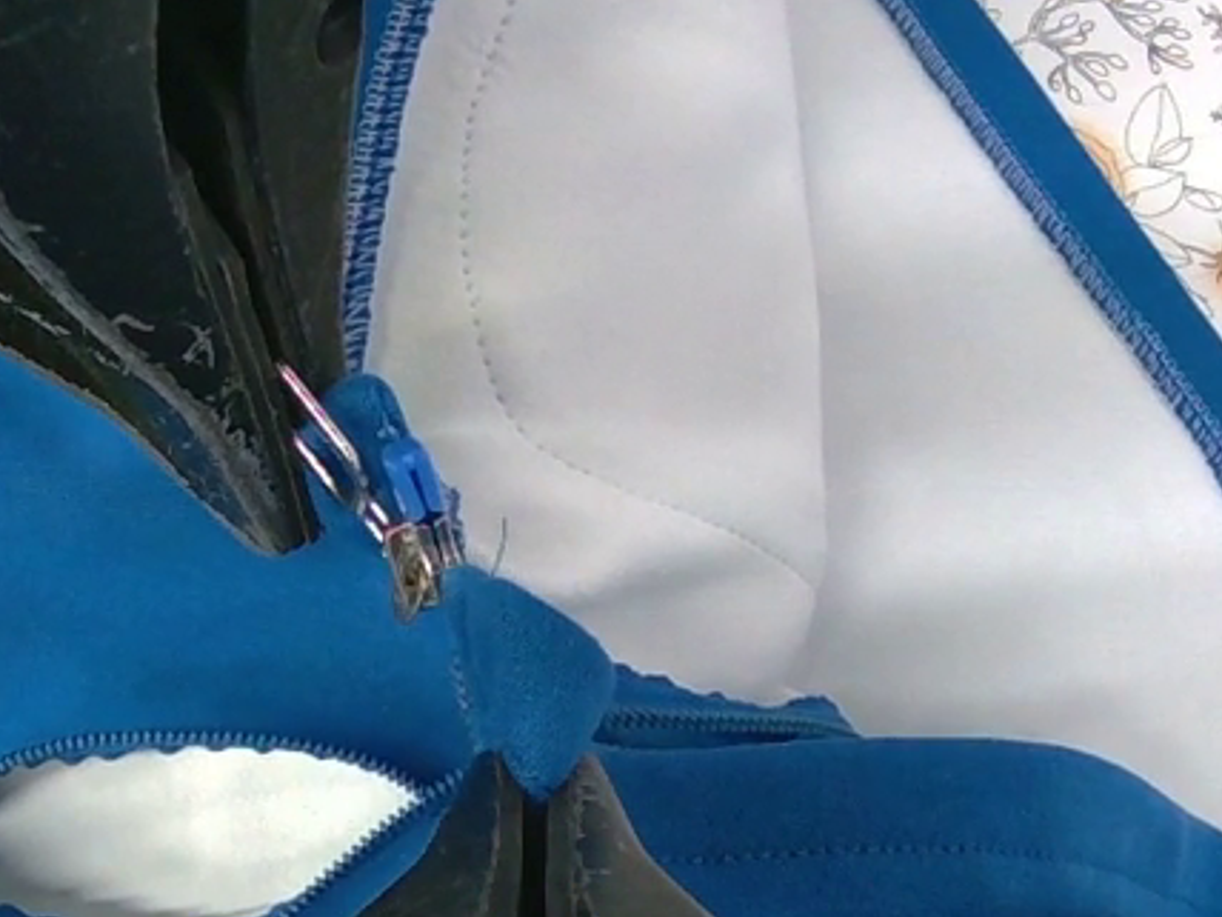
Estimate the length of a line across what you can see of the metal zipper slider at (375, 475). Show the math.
Real span: about 1.2 cm
Edges: (339, 497), (422, 447)
Span in the image = sqrt((422 - 339)^2 + (497 - 447)^2) = 97 px
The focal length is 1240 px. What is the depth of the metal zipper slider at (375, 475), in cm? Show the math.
Depth = focal length * real span / span in the image = 1240 * 1.2 / 97 = 15.3 cm
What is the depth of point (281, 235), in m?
0.133
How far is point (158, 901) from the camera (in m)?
0.288
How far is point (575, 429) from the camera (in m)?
0.218
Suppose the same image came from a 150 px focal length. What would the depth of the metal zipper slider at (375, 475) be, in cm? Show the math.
Depth = focal length * real span / span in the image = 150 * 1.2 / 97 = 1.9 cm
